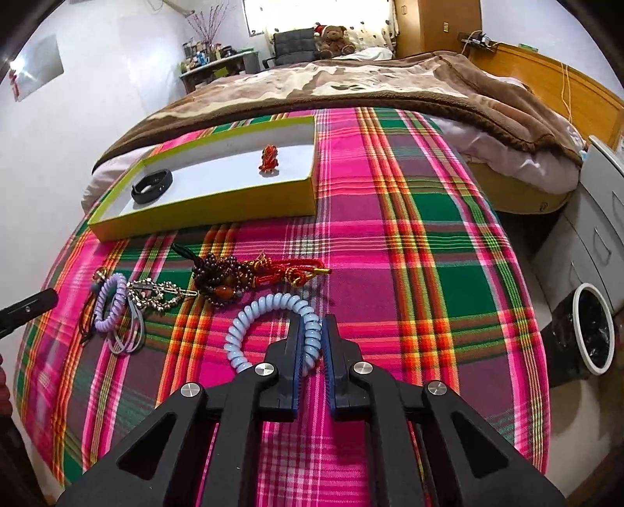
The distance from the surface at (460, 276) to the surface at (433, 199) is 7.7 centimeters.
The range from the camera to the surface at (142, 334) is 13.6 centimeters.
Comparing how far the surface at (272, 412) and the surface at (433, 199) are from the camera, the nearer is the surface at (272, 412).
In terms of distance to the camera, between the surface at (295, 206) and the surface at (336, 438) the larger belongs to the surface at (295, 206).
Between the surface at (459, 218) and the surface at (460, 276), the one lying at greater depth is the surface at (459, 218).
